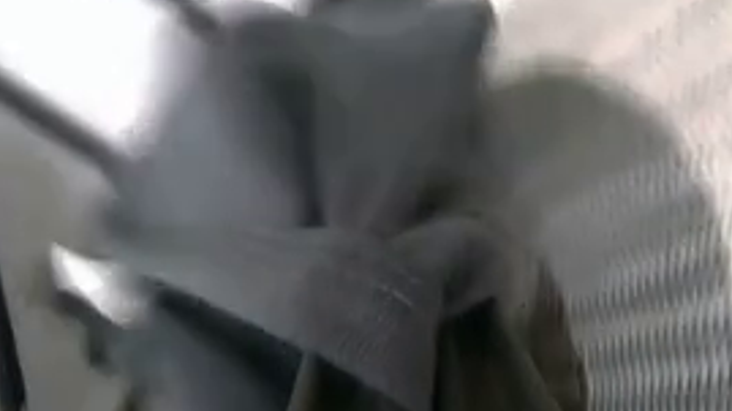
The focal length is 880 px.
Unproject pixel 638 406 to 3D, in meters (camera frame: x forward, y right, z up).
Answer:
(0.562, 0.174, -0.129)

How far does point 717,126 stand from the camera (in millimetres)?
466

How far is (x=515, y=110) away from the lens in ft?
1.632

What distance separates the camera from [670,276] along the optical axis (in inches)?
20.67

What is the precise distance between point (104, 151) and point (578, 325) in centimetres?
36.9

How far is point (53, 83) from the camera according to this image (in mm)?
659

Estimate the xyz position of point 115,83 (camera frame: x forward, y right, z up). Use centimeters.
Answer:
(67.5, -19.3, 9.4)

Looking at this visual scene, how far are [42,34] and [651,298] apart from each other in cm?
47.4

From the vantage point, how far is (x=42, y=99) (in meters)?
0.653

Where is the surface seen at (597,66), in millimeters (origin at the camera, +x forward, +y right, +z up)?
(470, 120, 72)

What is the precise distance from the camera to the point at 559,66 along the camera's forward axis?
462 mm

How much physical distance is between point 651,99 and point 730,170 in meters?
0.055

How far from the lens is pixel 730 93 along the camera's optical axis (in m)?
0.449

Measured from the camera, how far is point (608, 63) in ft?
1.536

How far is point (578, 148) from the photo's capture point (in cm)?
53.0
